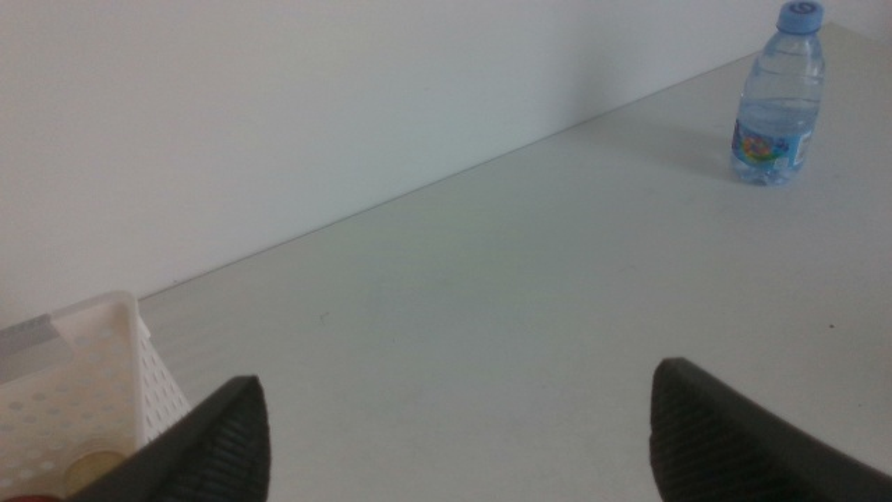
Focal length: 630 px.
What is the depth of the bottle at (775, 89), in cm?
51.8
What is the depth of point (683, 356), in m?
0.482
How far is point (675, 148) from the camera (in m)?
0.657
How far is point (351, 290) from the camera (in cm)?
59.2
